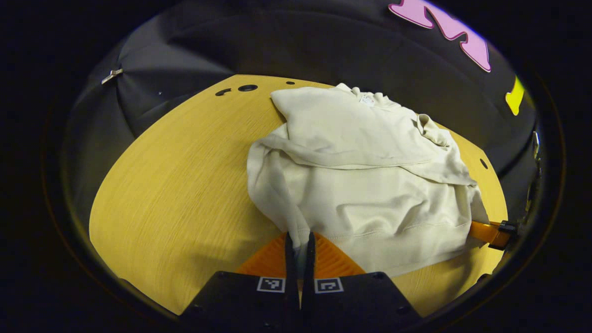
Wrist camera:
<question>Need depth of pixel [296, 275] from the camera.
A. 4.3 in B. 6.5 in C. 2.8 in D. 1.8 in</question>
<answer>C.</answer>
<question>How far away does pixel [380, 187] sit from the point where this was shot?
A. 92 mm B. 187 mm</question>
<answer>B.</answer>
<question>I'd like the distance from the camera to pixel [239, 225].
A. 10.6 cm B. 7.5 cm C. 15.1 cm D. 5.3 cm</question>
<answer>C.</answer>
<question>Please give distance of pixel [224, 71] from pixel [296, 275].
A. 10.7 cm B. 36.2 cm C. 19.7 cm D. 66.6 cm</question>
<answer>D.</answer>
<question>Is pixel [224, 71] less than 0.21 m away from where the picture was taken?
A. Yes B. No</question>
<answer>B.</answer>
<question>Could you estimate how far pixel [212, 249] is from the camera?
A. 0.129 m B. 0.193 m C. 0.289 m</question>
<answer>A.</answer>
